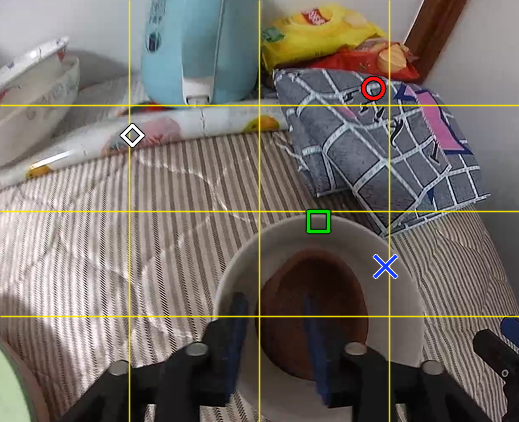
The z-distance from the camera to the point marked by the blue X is 15 cm.
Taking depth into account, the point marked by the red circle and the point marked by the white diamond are 25 cm apart.
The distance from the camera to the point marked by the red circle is 24 cm.
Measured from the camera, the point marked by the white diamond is 22 cm away.
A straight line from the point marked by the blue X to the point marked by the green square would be 5 cm long.
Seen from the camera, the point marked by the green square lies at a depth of 15 cm.
